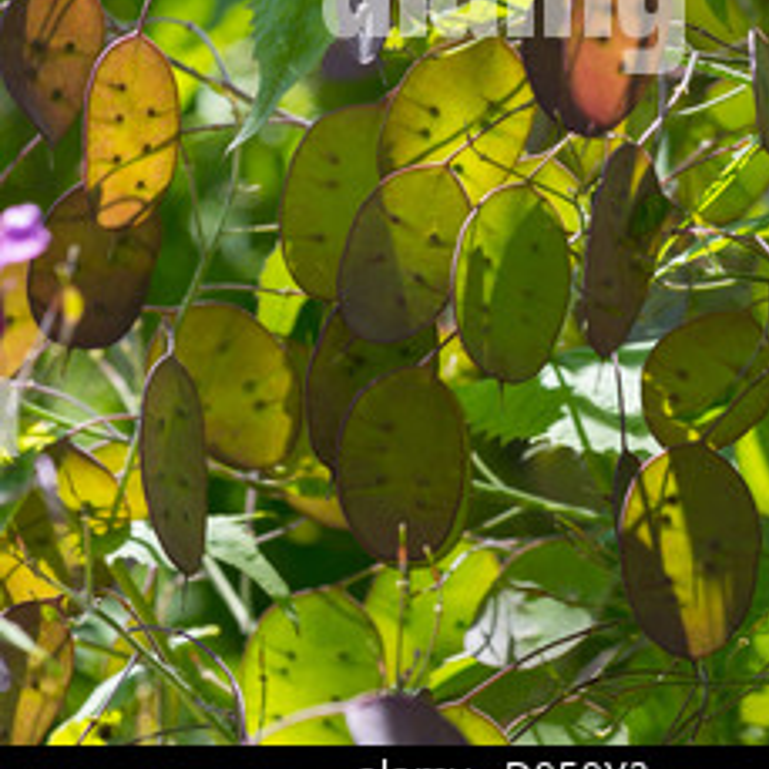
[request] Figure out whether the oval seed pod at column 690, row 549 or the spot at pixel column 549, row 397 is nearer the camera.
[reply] The oval seed pod at column 690, row 549.
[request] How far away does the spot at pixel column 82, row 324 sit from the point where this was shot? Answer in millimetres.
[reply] 646 millimetres.
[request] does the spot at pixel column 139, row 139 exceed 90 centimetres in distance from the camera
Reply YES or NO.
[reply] NO.
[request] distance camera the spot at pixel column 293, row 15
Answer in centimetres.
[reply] 63.8 centimetres.
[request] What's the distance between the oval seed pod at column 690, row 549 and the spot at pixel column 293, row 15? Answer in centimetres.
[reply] 14.2 centimetres.
